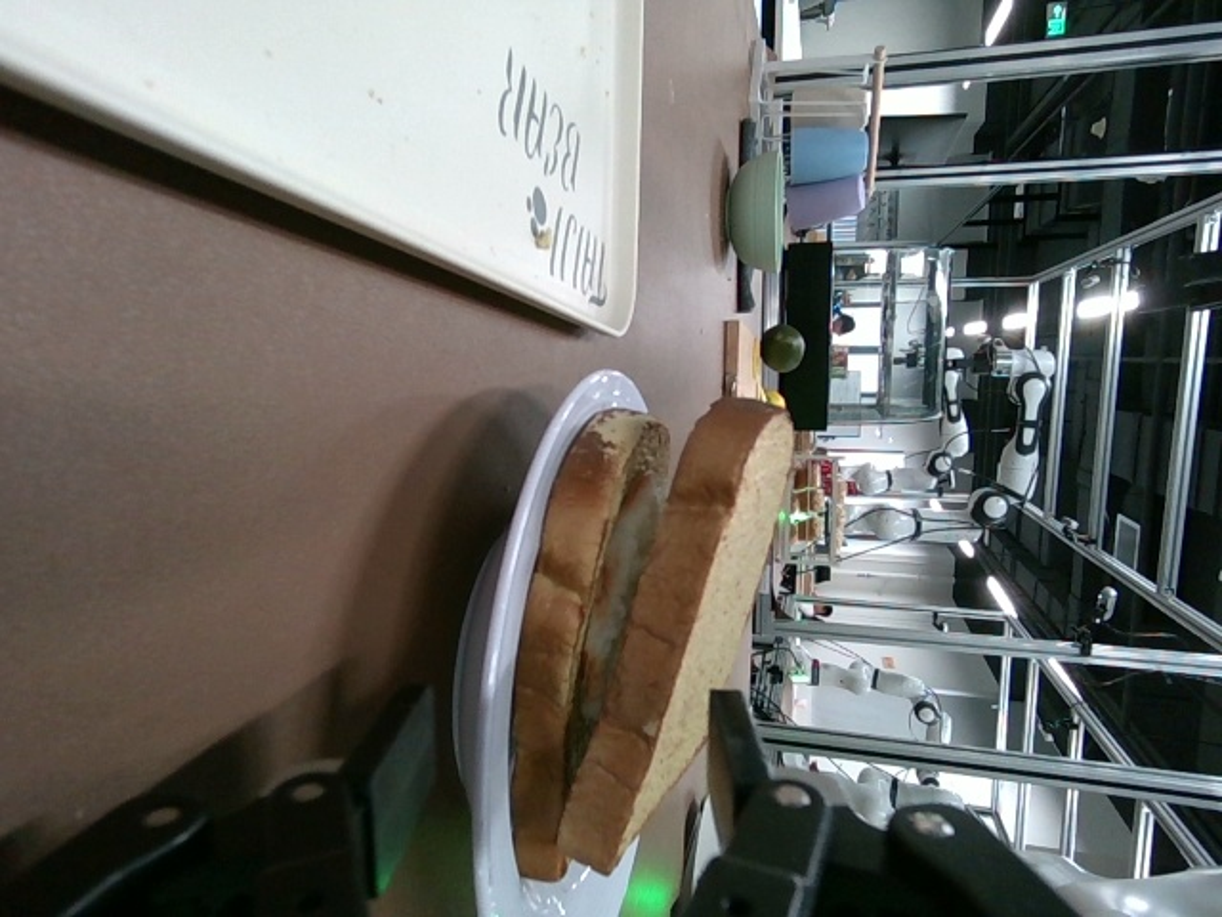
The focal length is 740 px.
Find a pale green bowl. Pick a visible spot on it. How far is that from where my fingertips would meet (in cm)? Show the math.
Where the fingertips would meet: at (570, 746), depth ~ 16.4 cm
Pale green bowl: at (757, 190), depth ~ 78.8 cm
Ahead = object depth - fingertip depth = 78.8 - 16.4 = 62.4 cm
Right of the fingertips ~ 16.0 cm
Down from the fingertips ~ -35.8 cm
Straight-line distance = sqrt(ahead**2 + right**2 + down**2) = sqrt(62.4**2 + 16.0**2 + (-35.8)**2) = 73.7 cm
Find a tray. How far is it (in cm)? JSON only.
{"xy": [461, 132], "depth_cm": 21.6}
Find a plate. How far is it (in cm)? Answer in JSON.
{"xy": [489, 679], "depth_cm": 17.3}
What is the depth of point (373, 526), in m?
0.185
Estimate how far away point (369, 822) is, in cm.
12.0
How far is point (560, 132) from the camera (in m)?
0.296
